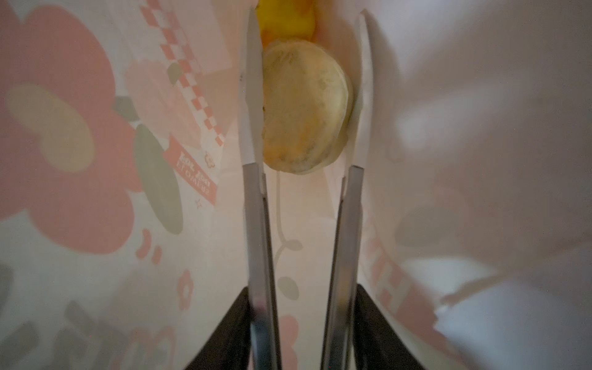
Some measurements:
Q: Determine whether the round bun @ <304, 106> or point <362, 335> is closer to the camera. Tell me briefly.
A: Point <362, 335>.
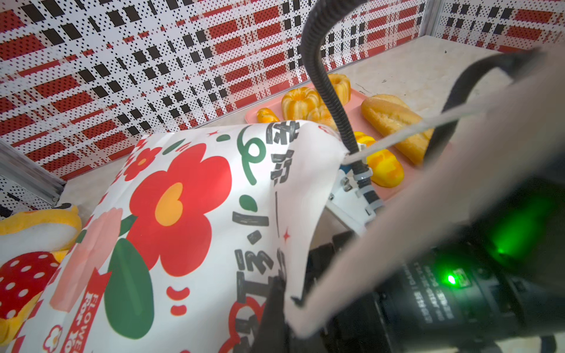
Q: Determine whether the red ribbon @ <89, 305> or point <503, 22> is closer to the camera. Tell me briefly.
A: The red ribbon @ <89, 305>.
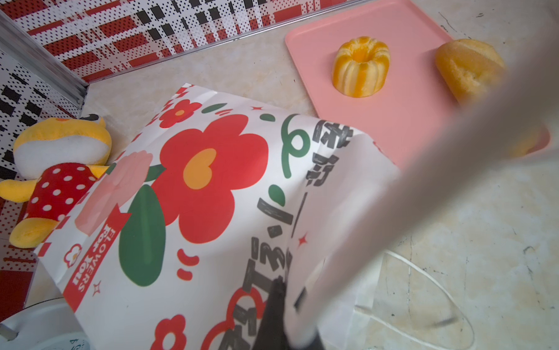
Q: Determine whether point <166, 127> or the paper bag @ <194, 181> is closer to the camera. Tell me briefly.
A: The paper bag @ <194, 181>.
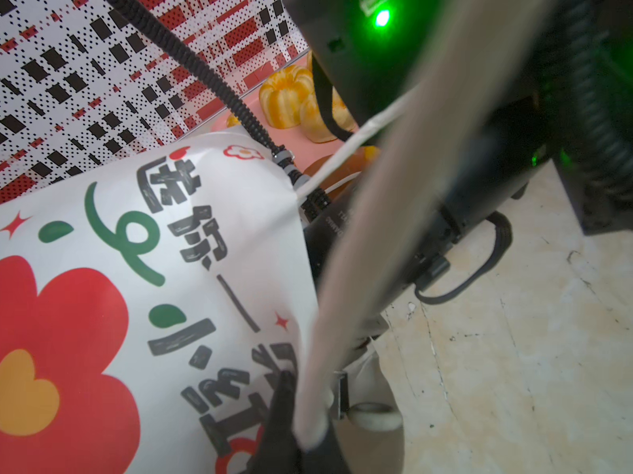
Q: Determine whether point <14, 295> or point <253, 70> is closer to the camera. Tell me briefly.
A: Point <14, 295>.
